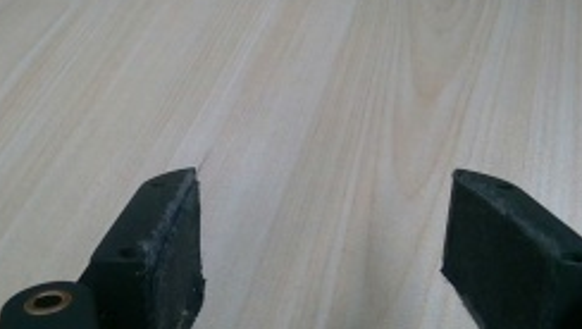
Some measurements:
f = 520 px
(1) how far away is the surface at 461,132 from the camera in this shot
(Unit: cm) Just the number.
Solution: 18
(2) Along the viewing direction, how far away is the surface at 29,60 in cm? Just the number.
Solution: 21
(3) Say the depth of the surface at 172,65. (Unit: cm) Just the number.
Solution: 21
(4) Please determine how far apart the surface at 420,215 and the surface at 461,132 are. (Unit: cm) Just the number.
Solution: 4
